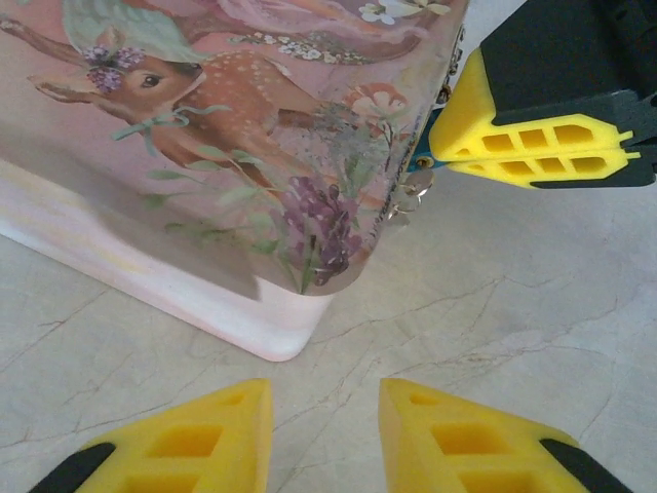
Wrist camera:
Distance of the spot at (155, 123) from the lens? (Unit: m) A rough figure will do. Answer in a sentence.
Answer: From the viewpoint of this photo, the spot at (155, 123) is 0.10 m away.
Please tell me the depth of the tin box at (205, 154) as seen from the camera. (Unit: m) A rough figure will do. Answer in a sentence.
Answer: The picture puts the tin box at (205, 154) at a depth of 0.10 m.
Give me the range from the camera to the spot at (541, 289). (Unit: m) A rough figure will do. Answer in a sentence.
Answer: Relative to the camera, the spot at (541, 289) sits at a depth of 0.20 m.
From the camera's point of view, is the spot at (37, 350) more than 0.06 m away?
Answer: yes
